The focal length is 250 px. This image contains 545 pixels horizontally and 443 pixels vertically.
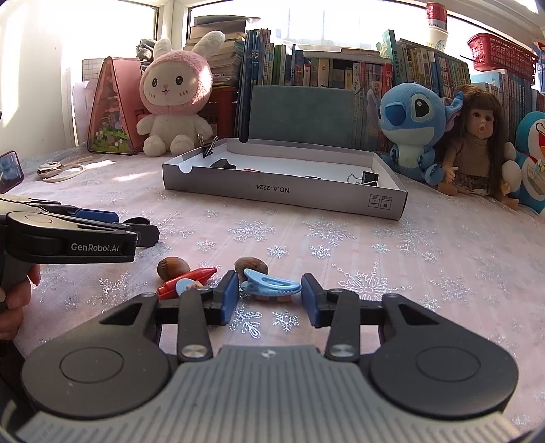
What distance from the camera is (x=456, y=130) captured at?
15.02 inches

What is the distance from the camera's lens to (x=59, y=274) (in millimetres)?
159

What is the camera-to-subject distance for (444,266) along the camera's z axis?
19.5 cm

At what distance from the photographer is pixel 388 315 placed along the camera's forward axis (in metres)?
0.074

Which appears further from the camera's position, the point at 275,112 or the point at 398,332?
the point at 275,112

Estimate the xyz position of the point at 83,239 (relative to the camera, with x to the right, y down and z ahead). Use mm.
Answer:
(-105, 12, 115)

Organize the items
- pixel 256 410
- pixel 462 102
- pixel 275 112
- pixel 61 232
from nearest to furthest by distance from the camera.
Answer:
pixel 256 410 < pixel 61 232 < pixel 462 102 < pixel 275 112

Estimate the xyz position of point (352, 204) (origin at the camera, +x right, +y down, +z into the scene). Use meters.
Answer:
(0.093, -0.013, 0.273)

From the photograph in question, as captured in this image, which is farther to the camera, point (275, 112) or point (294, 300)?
point (275, 112)

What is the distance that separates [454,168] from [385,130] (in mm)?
155

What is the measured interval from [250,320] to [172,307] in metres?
0.073

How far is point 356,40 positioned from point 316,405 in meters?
0.874

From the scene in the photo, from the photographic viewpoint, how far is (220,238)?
229 mm

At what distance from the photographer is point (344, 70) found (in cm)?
51.7

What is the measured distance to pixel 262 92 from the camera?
50.4cm

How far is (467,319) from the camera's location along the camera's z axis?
137 millimetres

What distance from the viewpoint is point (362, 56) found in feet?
1.532

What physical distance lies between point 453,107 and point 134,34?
95.8cm

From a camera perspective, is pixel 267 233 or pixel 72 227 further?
pixel 267 233

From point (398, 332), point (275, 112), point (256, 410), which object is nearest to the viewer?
point (256, 410)

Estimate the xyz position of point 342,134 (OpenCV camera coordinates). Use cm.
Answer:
(14.9, -16.7, 48.2)

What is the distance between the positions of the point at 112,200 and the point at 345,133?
0.434 m

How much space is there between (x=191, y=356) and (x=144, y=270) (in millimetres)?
150
